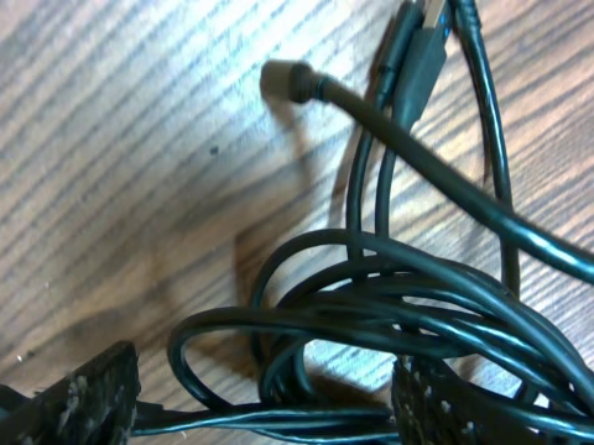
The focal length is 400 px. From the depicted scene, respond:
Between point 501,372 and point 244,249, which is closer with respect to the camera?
point 244,249

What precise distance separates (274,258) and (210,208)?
2.8cm

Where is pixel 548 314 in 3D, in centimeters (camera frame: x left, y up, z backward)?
(-9.6, -3.5, -16.0)

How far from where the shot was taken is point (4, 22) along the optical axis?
120 millimetres

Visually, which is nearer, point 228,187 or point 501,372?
point 228,187

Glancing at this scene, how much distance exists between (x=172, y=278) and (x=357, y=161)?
2.97 inches

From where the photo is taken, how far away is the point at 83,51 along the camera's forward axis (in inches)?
4.89

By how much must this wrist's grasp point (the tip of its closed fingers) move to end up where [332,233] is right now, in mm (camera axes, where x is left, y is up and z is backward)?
(-18, 31, -32)

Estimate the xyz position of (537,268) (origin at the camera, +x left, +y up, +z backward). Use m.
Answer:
(-0.090, -0.017, -0.156)

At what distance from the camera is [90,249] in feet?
0.437

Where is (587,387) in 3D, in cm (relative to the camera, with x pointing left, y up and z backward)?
(-7.2, -4.1, -10.4)

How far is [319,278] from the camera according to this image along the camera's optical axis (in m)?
0.126

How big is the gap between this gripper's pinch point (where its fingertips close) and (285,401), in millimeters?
50

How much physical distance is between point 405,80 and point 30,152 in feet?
0.412

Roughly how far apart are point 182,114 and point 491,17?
0.359 ft

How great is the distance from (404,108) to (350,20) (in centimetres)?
3.4

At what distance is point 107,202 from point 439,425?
0.116m

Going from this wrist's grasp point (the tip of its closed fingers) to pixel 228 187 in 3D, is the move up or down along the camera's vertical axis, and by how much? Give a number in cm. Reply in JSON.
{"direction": "up", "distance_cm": 4.6}

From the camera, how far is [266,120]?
0.442 feet

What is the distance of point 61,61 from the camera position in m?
0.124

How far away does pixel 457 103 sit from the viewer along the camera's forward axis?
0.142m

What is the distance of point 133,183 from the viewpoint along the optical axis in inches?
5.20

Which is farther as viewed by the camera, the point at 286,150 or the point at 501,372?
the point at 501,372

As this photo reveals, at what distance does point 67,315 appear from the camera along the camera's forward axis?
135 millimetres

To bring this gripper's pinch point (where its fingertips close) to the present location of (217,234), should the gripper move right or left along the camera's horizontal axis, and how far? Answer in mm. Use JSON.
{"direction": "left", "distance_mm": 21}
